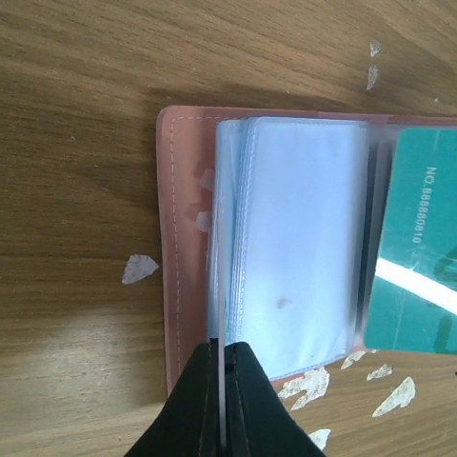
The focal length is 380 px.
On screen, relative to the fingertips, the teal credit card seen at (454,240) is higher.
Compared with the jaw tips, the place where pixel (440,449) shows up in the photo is lower.
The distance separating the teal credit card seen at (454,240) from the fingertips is 9.3 cm.
